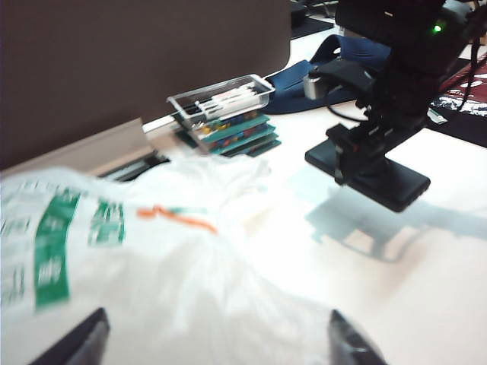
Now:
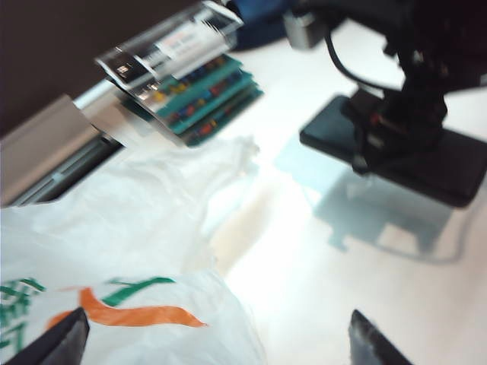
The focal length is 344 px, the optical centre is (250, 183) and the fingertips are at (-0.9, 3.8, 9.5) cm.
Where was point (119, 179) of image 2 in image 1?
[170, 172]
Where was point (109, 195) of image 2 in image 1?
[162, 181]
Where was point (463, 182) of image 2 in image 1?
[400, 194]
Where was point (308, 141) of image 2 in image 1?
[310, 159]
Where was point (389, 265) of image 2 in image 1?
[349, 256]
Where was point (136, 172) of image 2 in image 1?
[183, 168]
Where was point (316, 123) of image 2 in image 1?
[317, 149]
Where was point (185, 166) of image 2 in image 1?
[219, 167]
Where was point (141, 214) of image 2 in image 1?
[182, 195]
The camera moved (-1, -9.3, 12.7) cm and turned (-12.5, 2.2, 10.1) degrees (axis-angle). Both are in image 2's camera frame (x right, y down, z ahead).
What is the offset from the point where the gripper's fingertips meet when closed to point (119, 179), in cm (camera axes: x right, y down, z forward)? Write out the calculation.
Match in image 1: (170, 172)
Lens distortion: small
With the camera's turn undone = (170, 172) rotated by (12.5, -2.2, -10.1) degrees = (146, 111)
Disparity in y = 111 - 179 = -68 px
Pixels from centre = 111 - 183 = -72 px
Depth = (focal length · move down - pixels from centre · move ahead) / disparity = (344 · (-9.3) - (-72) · 12.7) / (-68) = (-3199.2 - (-914.4)) / (-68) = -2284.8 / (-68) = 33.6 cm
Right of the camera = (x - centre x) · depth / focal length = (119 - 250) · 33.6 / 344 = -12.8 cm
Down from the camera = (y - centre y) · depth / focal length = (179 - 183) · 33.6 / 344 = -0.4 cm
From the fingertips = (right, down, depth) - fingertips = (-12.8, -0.4, 33.6) - (-0.9, 3.8, 9.5) = (-11.9, -4.2, 24.1) cm
Would the fingertips close on that exact spot? no
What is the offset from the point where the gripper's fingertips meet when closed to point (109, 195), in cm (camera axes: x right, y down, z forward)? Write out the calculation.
Match in image 1: (162, 181)
Lens distortion: small
With the camera's turn undone = (162, 181) rotated by (12.5, -2.2, -10.1) degrees = (140, 122)
Disparity in y = 122 - 195 = -73 px
Pixels from centre = 122 - 183 = -61 px
Depth = (focal length · move down - pixels from centre · move ahead) / disparity = (344 · (-9.3) - (-61) · 12.7) / (-73) = (-3199.2 - (-774.7)) / (-73) = -2424.5 / (-73) = 33.2 cm
Right of the camera ≈ -13.4 cm
Down from the camera ≈ 1.1 cm
From the fingertips = (right, down, depth) - fingertips = (-13.4, 1.1, 33.2) - (-0.9, 3.8, 9.5) = (-12.5, -2.7, 23.7) cm
Would the fingertips close on that exact spot? no
